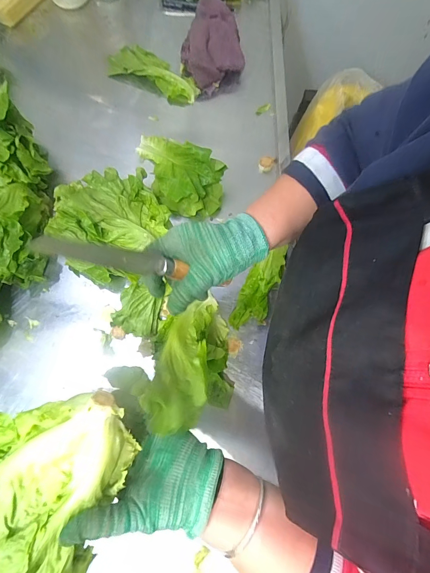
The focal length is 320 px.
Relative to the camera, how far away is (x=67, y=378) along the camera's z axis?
0.435 m

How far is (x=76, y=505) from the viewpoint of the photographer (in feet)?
0.750

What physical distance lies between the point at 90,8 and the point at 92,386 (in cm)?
71.9

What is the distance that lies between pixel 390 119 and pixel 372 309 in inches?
6.40

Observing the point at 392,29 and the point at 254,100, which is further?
the point at 392,29

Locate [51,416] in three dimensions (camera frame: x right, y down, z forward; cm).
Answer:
(-12.8, 10.2, 24.9)

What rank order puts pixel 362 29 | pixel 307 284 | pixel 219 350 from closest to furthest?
pixel 307 284 → pixel 219 350 → pixel 362 29

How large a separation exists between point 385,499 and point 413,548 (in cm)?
2.3

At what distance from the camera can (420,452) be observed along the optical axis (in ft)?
0.568

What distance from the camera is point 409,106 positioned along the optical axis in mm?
233

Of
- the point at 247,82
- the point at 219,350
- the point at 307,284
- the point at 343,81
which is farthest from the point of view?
the point at 343,81

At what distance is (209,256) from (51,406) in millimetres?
181

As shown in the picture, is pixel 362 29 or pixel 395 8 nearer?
pixel 395 8

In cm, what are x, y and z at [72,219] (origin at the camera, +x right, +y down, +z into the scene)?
(-18.8, -8.8, 42.0)

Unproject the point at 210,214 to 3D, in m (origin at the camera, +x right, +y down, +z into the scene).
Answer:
(-0.007, -0.116, 0.509)

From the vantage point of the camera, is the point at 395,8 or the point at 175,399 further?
the point at 395,8

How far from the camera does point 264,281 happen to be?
468 millimetres

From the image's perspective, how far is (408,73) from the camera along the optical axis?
3.297 ft

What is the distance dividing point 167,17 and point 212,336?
25.96 inches

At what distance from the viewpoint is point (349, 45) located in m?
0.968

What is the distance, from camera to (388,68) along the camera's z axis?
1.011 metres

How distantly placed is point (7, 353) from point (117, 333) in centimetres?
15.7

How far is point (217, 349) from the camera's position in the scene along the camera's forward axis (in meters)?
0.412
